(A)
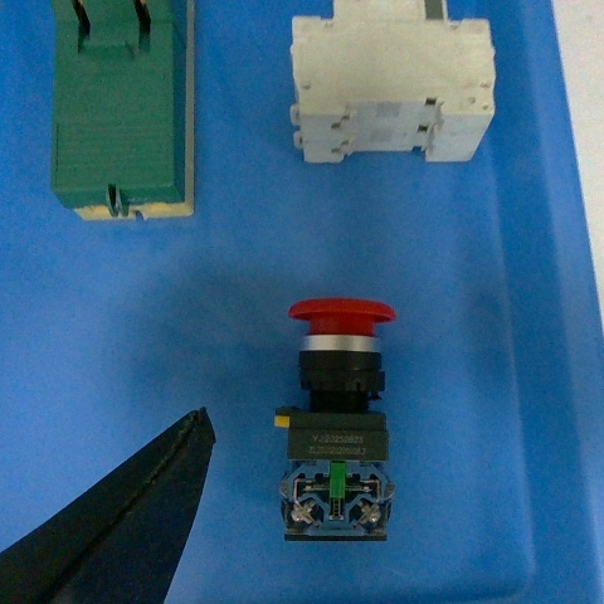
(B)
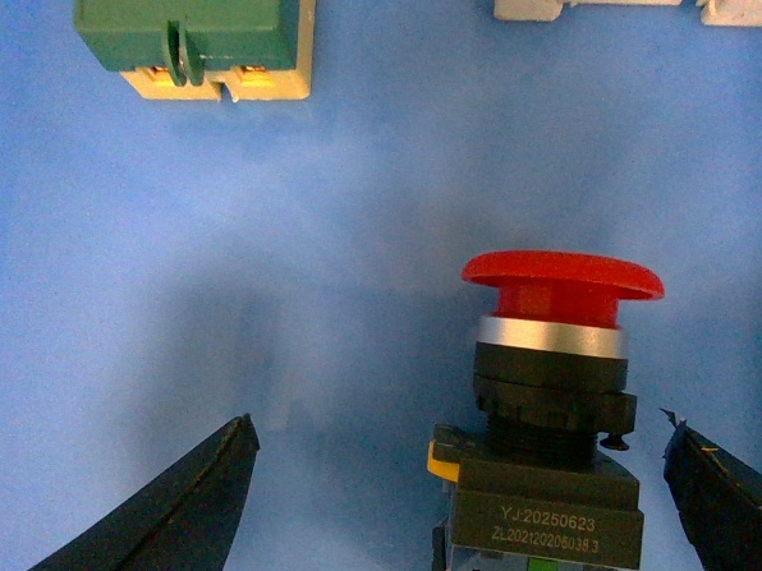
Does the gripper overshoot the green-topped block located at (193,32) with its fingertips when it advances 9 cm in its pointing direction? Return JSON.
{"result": true}
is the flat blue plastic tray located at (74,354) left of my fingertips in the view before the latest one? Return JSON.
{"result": true}
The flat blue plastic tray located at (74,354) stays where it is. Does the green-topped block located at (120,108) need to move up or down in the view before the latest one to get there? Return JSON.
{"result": "down"}
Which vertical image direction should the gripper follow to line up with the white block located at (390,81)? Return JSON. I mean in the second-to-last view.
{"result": "up"}
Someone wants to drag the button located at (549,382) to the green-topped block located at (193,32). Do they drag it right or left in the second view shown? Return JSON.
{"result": "left"}
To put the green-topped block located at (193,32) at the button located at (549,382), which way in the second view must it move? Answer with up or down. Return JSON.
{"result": "down"}
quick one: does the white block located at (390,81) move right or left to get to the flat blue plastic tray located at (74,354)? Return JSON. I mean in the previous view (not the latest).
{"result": "left"}
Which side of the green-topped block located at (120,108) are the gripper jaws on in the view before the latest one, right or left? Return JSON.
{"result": "right"}
